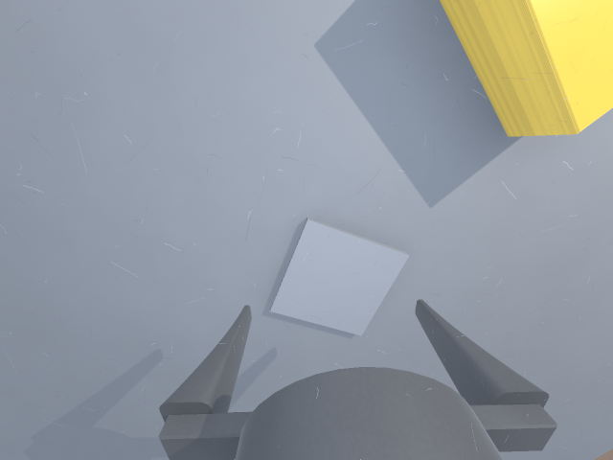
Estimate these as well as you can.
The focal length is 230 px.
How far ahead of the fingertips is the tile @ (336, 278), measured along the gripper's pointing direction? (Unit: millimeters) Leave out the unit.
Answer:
49
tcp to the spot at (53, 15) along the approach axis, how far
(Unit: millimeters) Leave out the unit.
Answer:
50
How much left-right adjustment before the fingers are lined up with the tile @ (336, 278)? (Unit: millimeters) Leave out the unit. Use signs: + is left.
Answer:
-9
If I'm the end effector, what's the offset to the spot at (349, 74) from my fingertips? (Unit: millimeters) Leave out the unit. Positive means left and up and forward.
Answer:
(-10, 112, 57)
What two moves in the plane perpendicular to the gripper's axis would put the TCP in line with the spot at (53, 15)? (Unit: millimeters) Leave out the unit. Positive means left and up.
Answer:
(134, 133)
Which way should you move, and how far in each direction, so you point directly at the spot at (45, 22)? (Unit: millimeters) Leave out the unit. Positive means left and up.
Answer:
(139, 131)
